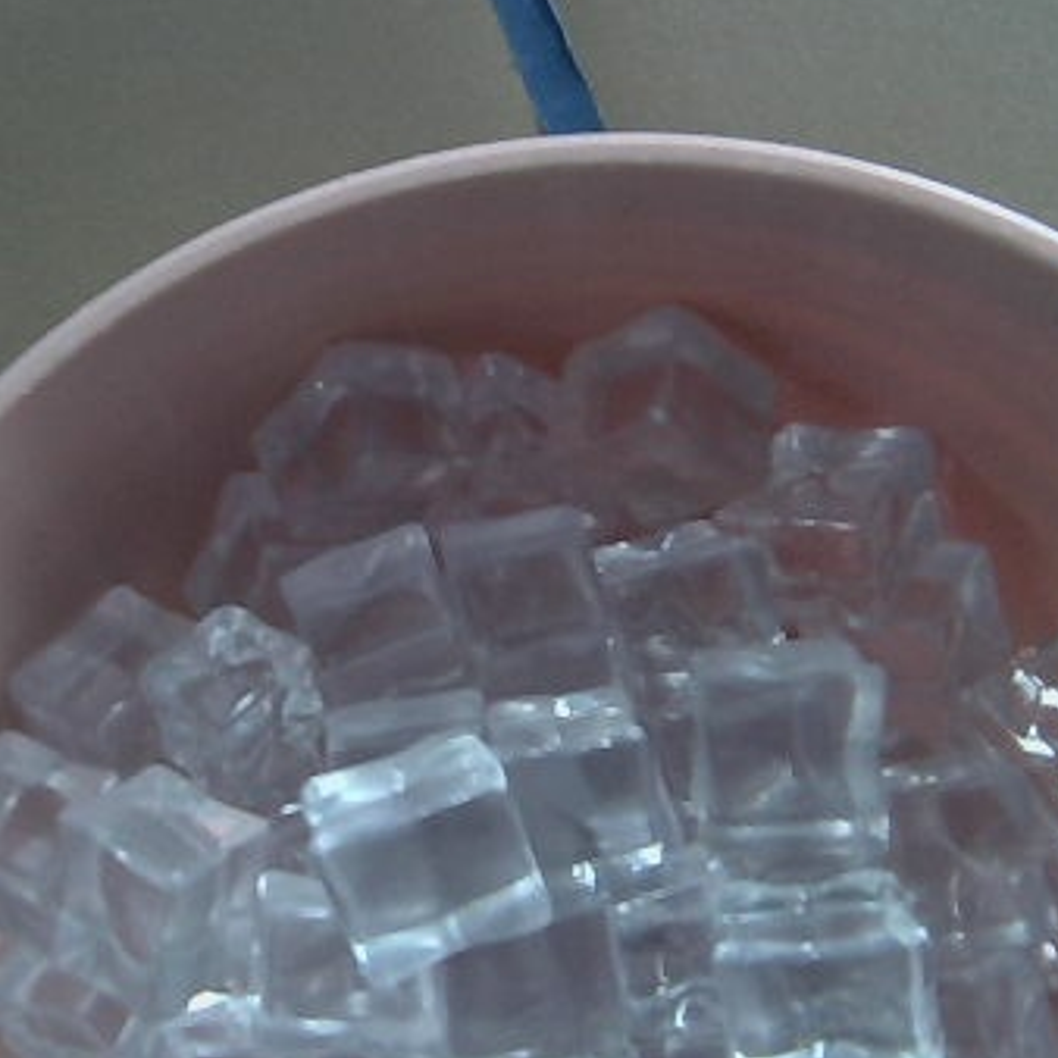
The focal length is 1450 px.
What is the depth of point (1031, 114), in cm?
24.8
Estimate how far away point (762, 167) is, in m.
0.15
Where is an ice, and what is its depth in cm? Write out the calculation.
Pixel: (421, 846)
Edges: (387, 757), (456, 946)
Size in the image = √((456 − 387)² + (946 − 757)²) = 201 px
Real size ≈ 2.4 cm
Depth = focal length × real size ÷ size in the image = 1450 × 2.4 ÷ 201 = 17.3 cm
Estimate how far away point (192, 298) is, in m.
0.17
